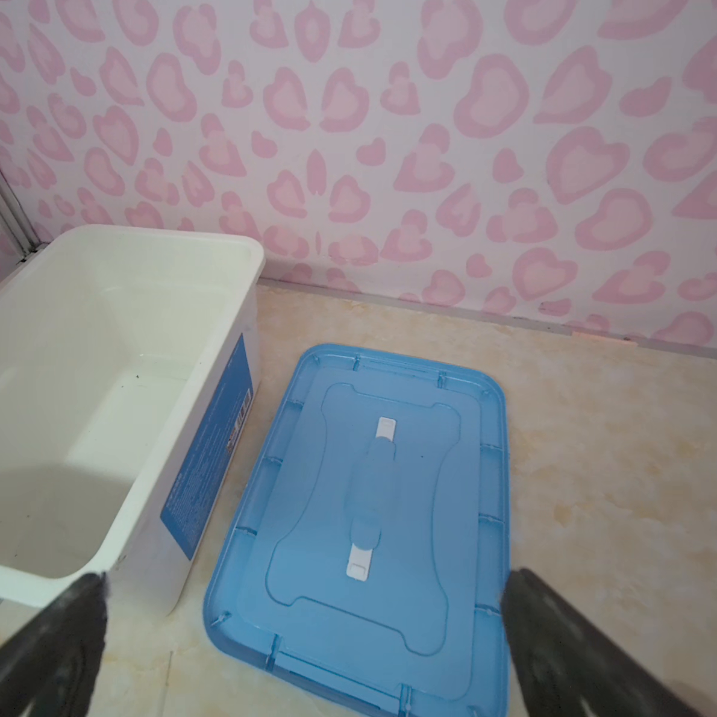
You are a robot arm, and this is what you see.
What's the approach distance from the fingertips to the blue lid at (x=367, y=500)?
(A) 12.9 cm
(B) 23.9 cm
B
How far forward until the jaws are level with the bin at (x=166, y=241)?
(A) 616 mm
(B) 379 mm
B
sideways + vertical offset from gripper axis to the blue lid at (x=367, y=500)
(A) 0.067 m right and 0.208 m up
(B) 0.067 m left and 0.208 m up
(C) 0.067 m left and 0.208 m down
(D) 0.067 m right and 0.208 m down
D
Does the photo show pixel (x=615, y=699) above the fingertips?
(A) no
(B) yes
A
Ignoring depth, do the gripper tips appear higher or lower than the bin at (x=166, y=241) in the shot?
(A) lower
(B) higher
A
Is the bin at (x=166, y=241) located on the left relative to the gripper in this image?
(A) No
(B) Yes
B
